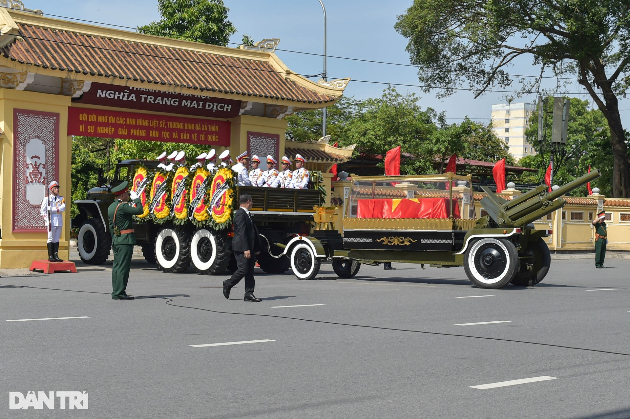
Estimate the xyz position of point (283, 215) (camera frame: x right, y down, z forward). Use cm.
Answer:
(-74, 15, 1844)

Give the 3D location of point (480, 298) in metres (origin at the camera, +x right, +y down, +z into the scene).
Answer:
(2.88, 1.54, 13.48)

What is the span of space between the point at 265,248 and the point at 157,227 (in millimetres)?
3105

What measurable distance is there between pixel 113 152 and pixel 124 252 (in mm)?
24543

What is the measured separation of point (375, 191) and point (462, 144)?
27.5m

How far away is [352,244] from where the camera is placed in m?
17.2

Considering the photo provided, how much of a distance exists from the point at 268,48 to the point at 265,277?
9802 mm

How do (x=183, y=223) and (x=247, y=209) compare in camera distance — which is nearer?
(x=247, y=209)

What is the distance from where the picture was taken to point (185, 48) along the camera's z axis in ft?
76.5

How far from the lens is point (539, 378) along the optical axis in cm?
661

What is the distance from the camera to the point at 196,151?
1256 inches

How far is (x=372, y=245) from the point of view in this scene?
55.5 ft

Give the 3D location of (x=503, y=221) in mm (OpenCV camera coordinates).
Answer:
(3798, 235, 15688)

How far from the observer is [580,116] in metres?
78.9

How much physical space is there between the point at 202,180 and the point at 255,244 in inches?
228

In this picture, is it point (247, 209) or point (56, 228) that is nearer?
point (247, 209)

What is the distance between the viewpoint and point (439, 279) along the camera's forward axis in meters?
18.1

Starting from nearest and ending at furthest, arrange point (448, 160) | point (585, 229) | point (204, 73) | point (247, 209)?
point (247, 209)
point (204, 73)
point (585, 229)
point (448, 160)

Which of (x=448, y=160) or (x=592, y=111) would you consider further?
(x=592, y=111)

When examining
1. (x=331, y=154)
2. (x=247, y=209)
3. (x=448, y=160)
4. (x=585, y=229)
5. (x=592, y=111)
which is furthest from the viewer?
(x=592, y=111)

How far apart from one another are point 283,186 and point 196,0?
81.1ft

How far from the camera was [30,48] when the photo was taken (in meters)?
19.3

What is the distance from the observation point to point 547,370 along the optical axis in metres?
6.94
